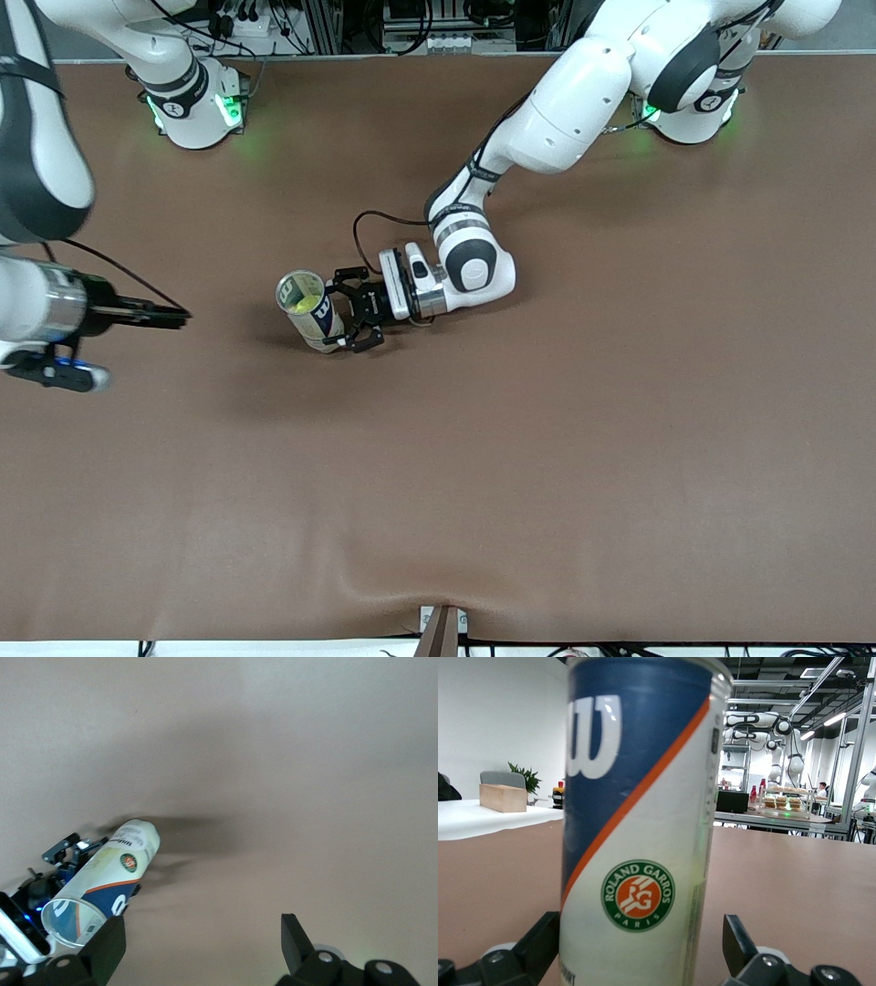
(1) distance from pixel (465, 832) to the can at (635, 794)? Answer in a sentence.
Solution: Measured point to point, pixel (465, 832) and the can at (635, 794) are 0.775 m apart.
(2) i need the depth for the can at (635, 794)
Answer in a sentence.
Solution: Along the camera's viewing axis, the can at (635, 794) is 0.097 m out.
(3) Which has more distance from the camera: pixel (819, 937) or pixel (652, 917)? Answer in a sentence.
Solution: In terms of distance to the camera, between pixel (652, 917) and pixel (819, 937) the larger belongs to pixel (819, 937).
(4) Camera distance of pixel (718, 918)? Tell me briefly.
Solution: The range from the camera to pixel (718, 918) is 0.340 m.
